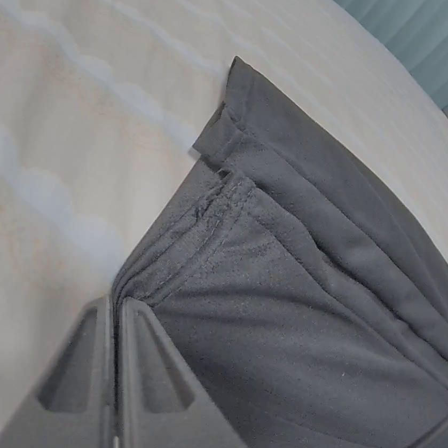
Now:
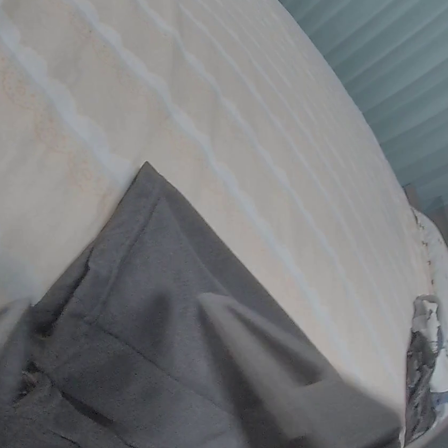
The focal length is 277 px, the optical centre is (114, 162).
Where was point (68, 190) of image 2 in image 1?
[189, 82]
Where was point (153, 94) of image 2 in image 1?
[215, 27]
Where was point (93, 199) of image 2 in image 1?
[207, 87]
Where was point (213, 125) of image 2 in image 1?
[264, 46]
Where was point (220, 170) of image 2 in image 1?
[281, 74]
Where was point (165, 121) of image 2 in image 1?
[230, 43]
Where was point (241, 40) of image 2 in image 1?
out of view
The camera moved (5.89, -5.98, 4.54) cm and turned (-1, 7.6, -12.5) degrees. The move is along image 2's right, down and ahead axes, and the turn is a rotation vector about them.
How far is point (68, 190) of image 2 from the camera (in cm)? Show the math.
Same point in image 1: (189, 82)
Lens distortion: small
Corrected for the turn = (189, 82) rotated by (1, -7.6, 12.5) degrees = (167, 93)
Shift in x = 167 - 68 = 99 px
Pixels from centre = 167 - 114 = 53 px
Depth = (focal length * move right - pixels from centre * move ahead) / shift = (277 * 5.89 - 53 * 4.54) / 99 = (1631.53 - 240.62) / 99 = 1390.91 / 99 = 14.0 cm
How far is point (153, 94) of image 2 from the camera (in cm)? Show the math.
Same point in image 1: (215, 27)
Lens distortion: too large to triangulate
Estimated depth: about 19.7 cm
